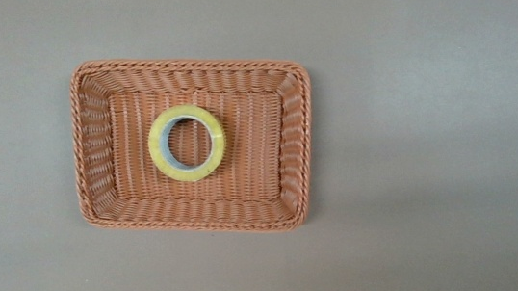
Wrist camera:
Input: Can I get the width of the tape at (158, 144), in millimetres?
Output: It measures about 115 millimetres.
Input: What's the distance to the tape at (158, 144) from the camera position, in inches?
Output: I'd estimate 22.1 inches.
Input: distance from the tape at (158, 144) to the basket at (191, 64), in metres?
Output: My estimate is 0.126 metres.
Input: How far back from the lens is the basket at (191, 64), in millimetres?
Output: Maybe 529 millimetres.
